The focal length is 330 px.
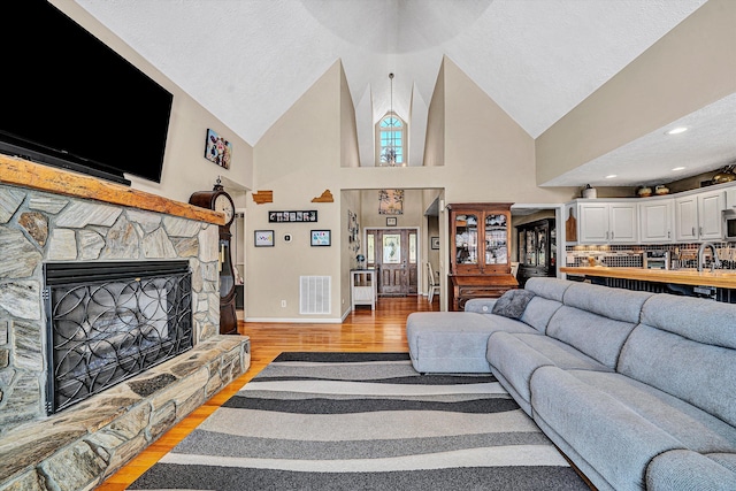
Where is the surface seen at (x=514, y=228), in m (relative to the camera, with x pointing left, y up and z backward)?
(-3.55, 0.42, -7.91)

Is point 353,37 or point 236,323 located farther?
point 353,37

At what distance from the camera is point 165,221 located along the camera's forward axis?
2521 millimetres

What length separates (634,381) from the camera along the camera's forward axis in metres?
1.83

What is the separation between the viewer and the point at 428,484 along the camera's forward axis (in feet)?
5.05

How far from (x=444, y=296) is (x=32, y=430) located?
16.1ft

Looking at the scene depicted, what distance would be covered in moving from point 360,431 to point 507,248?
3.94 m

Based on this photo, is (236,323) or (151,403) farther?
(236,323)

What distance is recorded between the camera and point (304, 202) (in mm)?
5277

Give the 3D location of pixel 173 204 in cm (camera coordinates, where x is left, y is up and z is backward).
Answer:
(152, 32, -255)

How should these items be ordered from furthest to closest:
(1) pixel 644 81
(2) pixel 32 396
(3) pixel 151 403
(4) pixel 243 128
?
(4) pixel 243 128 → (1) pixel 644 81 → (3) pixel 151 403 → (2) pixel 32 396

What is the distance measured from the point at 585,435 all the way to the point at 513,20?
13.8ft

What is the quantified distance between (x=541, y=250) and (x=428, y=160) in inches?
119

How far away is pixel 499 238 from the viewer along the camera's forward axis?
5117 millimetres

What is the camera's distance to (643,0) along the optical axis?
269cm

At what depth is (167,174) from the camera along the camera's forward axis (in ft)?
10.6

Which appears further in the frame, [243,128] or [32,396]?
[243,128]

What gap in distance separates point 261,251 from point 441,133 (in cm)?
364

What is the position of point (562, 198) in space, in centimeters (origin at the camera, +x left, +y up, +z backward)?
(-321, 78, -538)

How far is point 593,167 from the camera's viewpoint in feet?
13.9

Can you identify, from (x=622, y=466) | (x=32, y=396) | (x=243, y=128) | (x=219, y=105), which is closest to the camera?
(x=622, y=466)

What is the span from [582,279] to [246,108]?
5539 mm

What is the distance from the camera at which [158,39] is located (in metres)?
2.87
